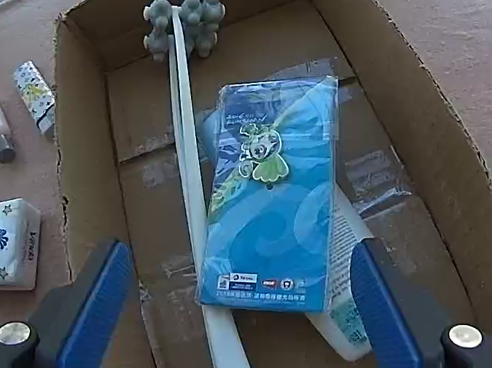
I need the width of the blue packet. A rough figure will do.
55 mm
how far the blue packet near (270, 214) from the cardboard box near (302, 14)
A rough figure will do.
156 mm
